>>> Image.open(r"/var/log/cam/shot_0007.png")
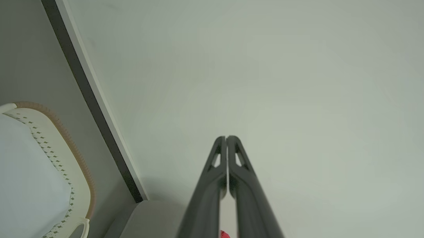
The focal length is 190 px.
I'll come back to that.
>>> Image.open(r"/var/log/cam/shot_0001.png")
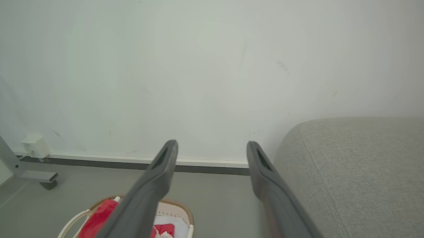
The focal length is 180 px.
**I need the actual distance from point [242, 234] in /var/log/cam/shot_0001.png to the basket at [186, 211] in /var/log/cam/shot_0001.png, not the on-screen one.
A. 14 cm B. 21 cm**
B. 21 cm

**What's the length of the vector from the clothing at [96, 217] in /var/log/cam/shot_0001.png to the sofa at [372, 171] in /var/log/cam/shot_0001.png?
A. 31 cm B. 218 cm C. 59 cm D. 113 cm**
C. 59 cm

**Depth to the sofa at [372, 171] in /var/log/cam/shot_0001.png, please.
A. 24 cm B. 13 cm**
A. 24 cm

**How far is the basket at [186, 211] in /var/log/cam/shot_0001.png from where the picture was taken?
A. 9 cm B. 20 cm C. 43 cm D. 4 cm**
C. 43 cm

